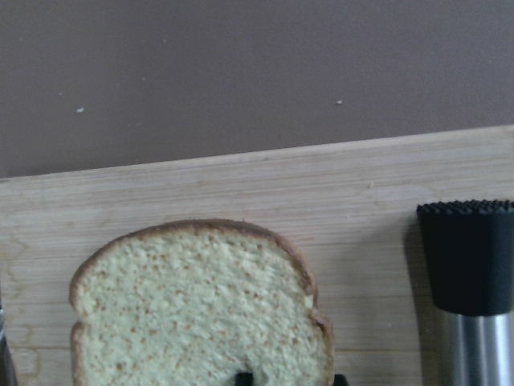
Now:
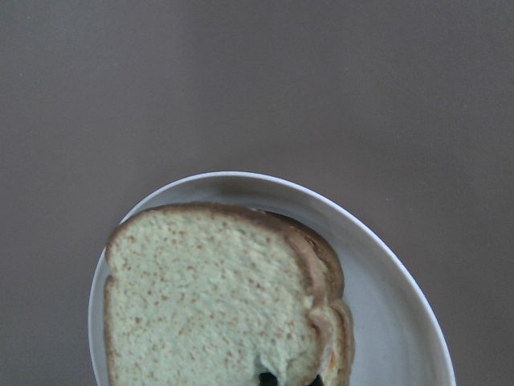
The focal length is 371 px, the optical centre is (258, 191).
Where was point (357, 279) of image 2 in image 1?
out of view
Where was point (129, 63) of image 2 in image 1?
out of view
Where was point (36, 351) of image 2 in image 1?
out of view
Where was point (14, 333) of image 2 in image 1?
out of view
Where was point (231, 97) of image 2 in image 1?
out of view
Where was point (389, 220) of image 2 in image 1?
out of view
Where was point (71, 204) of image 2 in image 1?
out of view
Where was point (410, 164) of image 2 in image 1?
out of view
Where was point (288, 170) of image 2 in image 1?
out of view
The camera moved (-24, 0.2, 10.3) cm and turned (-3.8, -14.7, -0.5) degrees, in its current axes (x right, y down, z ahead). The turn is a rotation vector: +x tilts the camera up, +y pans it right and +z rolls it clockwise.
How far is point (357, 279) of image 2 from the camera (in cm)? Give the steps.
Same point in image 1: out of view, so can't triangulate
Estimated depth ~ 17.8 cm
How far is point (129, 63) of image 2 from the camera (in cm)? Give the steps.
Same point in image 1: out of view, so can't triangulate
Estimated depth ~ 22.9 cm
